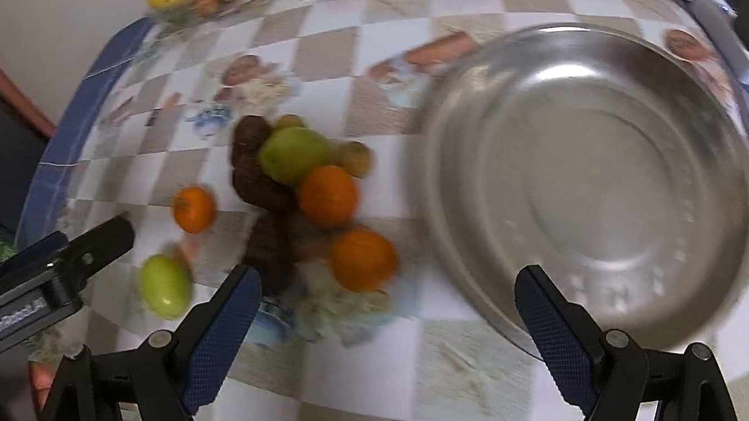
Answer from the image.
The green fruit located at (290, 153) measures 1.7 inches across.
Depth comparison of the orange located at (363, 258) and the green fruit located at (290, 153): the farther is the green fruit.
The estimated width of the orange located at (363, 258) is 1.4 inches.
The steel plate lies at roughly 7.9 inches from the camera.
